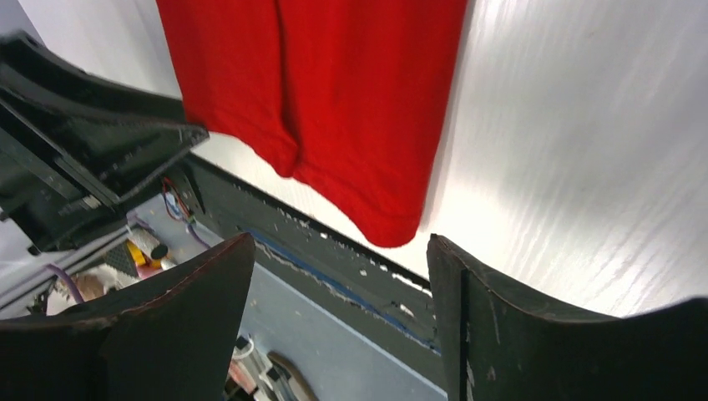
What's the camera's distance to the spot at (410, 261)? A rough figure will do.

9 in

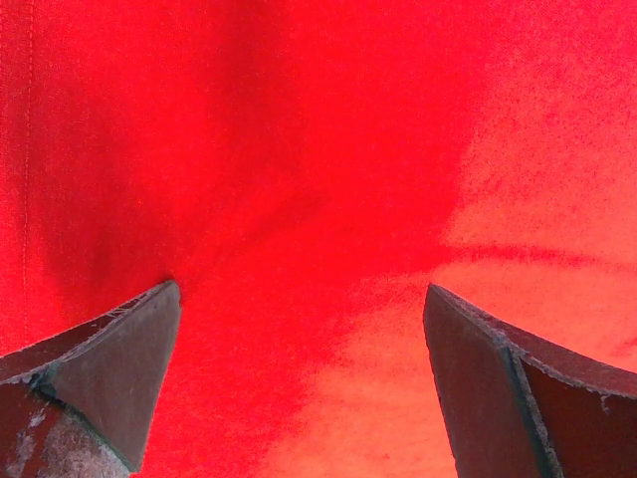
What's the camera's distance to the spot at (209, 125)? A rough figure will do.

5 in

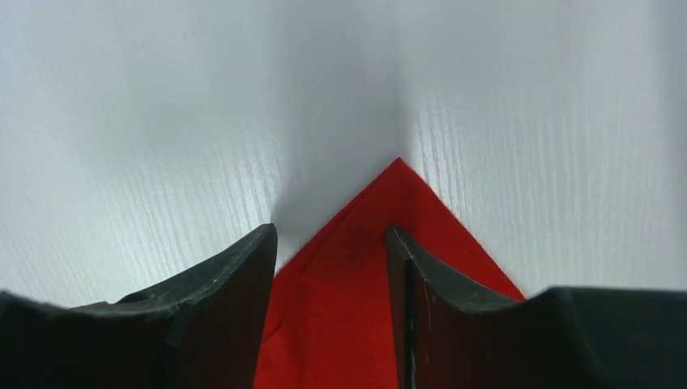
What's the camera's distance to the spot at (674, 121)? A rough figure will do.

5 in

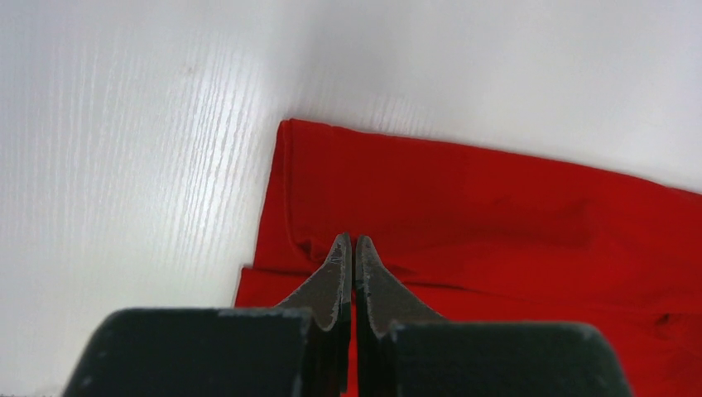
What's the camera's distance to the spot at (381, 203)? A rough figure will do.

9 in

